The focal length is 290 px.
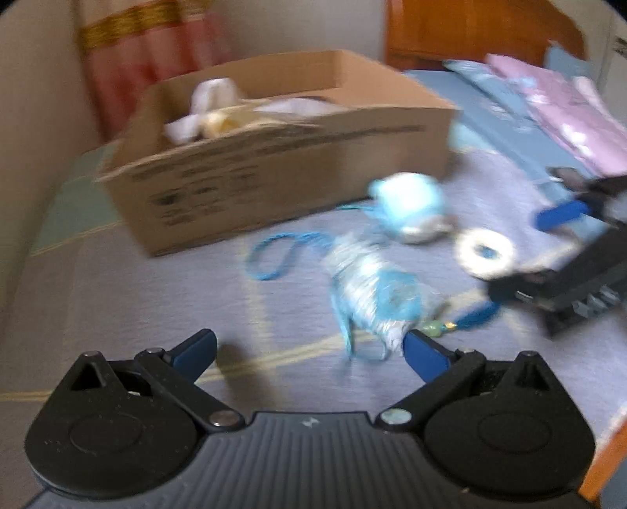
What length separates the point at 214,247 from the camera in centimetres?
20.3

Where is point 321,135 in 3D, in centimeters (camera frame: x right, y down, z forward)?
(0.7, -7.9, 16.9)

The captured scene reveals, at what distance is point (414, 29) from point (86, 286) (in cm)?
115.5

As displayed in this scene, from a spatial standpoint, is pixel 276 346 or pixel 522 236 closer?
pixel 276 346

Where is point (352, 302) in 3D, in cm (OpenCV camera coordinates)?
(2.3, 2.2, 16.1)

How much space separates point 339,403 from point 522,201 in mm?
249

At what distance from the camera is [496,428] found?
49 mm

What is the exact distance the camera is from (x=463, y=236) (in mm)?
199

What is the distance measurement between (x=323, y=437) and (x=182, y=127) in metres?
0.326

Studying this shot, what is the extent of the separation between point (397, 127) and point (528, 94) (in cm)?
88.6

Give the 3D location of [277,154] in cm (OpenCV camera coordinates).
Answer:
(-2.0, -6.7, 17.0)

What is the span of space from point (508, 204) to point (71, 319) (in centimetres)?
38.7

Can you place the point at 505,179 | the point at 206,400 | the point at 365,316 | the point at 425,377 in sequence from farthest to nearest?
the point at 505,179 > the point at 365,316 > the point at 425,377 > the point at 206,400

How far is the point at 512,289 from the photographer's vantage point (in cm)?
14.1

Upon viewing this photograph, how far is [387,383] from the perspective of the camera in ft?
0.463

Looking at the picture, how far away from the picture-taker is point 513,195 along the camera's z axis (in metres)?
0.231

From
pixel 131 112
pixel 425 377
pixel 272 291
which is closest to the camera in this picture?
pixel 425 377

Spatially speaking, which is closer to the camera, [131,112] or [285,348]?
[285,348]

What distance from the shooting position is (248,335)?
0.533ft

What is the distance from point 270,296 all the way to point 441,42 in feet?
3.869

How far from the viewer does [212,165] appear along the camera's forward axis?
16.1 cm

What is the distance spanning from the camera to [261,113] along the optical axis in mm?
245

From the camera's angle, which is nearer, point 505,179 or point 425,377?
point 425,377
